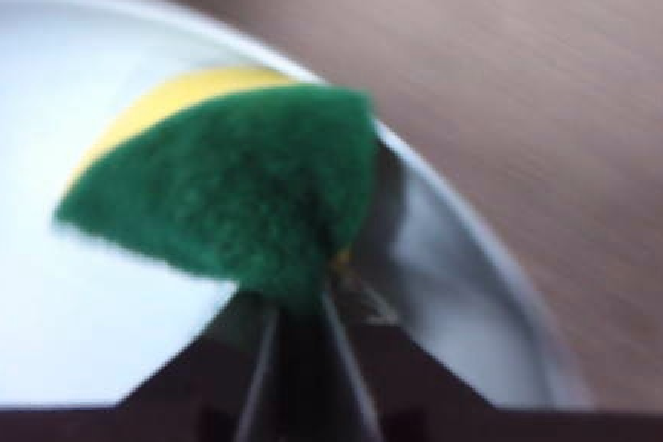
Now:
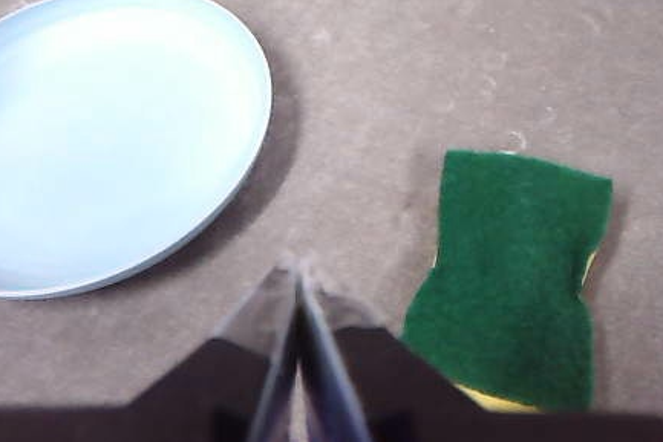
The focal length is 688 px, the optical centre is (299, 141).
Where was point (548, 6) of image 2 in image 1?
out of view
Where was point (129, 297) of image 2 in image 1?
hidden
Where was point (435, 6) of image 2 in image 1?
out of view
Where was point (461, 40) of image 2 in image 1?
out of view
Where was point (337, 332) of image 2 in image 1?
on the gripper
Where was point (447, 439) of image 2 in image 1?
on the gripper
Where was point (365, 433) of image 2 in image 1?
on the gripper
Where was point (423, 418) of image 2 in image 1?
on the gripper
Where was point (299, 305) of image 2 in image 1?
on the gripper
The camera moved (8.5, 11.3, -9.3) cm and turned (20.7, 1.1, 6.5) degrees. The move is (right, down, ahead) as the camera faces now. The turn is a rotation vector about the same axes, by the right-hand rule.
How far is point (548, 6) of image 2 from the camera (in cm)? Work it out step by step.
Match in image 1: out of view, so can't triangulate
Estimated depth: about 38.9 cm
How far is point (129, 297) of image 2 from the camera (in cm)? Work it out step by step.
Match in image 1: hidden, so can't triangulate
Estimated depth: about 31.4 cm
